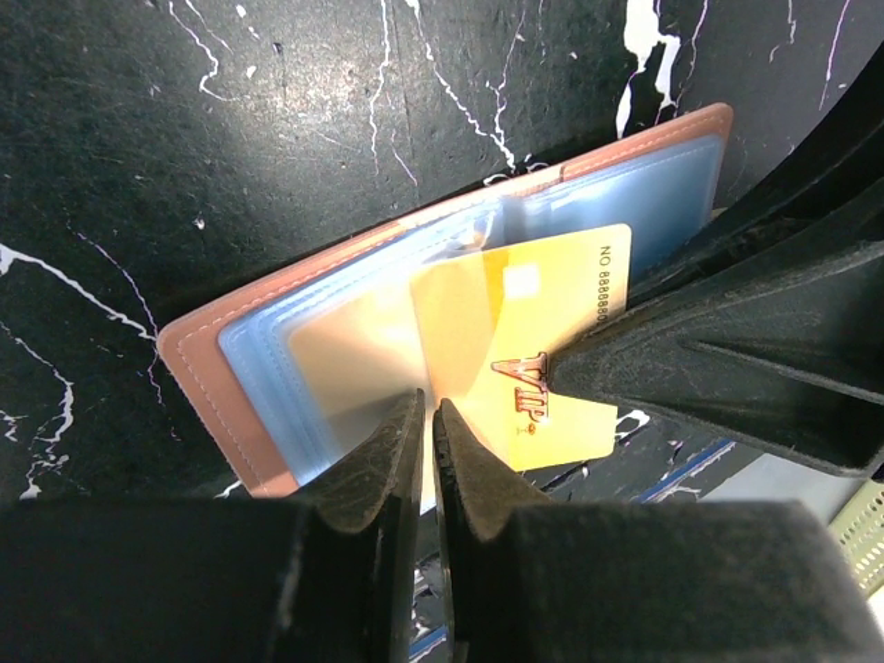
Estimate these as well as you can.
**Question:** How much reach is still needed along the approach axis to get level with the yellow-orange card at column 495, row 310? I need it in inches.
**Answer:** 0.5in

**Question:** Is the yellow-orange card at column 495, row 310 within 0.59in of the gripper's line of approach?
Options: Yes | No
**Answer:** No

